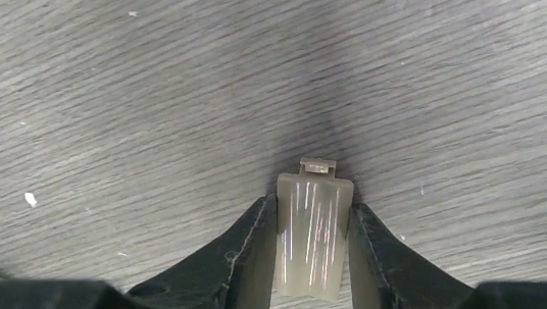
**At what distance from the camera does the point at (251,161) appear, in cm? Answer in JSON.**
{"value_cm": 14.8}

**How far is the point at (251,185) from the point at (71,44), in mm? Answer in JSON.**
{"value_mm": 70}

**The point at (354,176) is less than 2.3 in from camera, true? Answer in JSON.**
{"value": false}

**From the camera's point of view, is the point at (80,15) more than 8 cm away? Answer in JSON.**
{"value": true}

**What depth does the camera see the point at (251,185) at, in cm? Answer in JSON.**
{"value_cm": 15.1}

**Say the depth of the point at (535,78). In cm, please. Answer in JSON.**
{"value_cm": 12.0}

